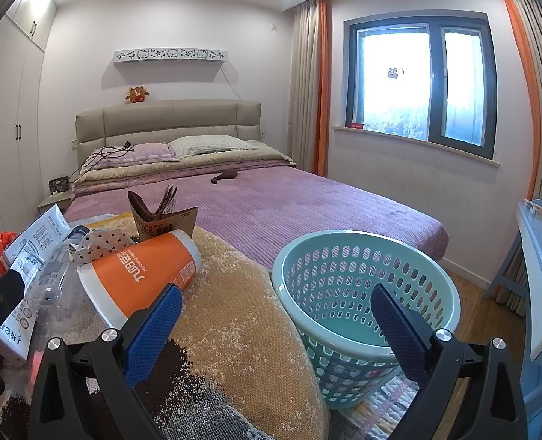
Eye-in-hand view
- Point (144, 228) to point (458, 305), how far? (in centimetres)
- 38.3 centimetres
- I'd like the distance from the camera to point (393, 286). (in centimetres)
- 37.4 centimetres
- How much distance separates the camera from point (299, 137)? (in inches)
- 98.1 inches
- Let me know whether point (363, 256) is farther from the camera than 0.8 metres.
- No
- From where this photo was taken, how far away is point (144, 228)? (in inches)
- 8.1 inches
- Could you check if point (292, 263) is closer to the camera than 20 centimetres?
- No
